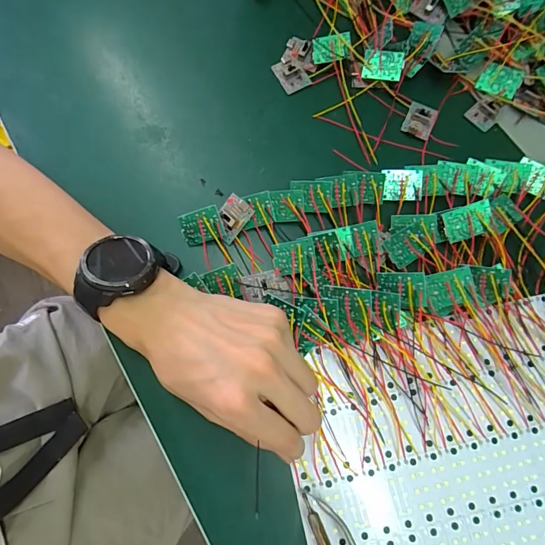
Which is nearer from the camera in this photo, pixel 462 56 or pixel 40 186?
pixel 40 186

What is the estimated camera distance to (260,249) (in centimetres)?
31.9

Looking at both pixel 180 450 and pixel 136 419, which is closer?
pixel 180 450

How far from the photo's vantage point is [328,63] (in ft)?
1.163

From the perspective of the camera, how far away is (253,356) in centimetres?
21.2

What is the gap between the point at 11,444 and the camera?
35.0 cm

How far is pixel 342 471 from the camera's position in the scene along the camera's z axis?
266 millimetres

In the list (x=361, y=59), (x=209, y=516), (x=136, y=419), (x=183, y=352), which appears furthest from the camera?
(x=136, y=419)

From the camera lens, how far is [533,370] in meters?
0.287

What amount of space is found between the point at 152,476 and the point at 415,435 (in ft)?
0.893

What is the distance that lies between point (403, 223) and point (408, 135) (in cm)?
9.7

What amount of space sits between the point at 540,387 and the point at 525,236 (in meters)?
0.121

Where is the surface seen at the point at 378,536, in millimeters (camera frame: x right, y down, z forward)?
(73, 183, 255)

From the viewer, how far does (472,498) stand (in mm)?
263

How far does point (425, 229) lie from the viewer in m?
0.299

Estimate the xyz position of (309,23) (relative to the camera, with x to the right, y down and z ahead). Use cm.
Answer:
(3.7, -25.2, 37.0)

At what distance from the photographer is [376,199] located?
31.3 cm

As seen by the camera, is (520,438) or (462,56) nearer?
(520,438)

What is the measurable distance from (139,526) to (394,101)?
495 millimetres

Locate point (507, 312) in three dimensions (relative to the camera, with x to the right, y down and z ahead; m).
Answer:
(0.191, 0.033, 0.297)

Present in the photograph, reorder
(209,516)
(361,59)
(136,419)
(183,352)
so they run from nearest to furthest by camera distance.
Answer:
1. (183,352)
2. (209,516)
3. (361,59)
4. (136,419)

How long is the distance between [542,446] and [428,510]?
0.323 feet

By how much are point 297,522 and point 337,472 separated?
0.140 ft
